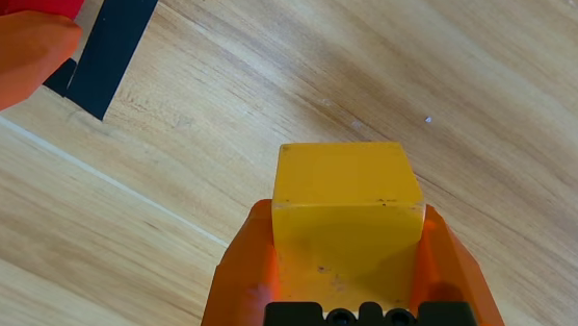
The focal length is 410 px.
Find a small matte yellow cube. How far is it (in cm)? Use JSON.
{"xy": [348, 207], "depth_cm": 10.9}
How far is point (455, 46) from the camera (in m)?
0.183
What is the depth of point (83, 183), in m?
0.220
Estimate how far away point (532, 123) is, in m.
0.198
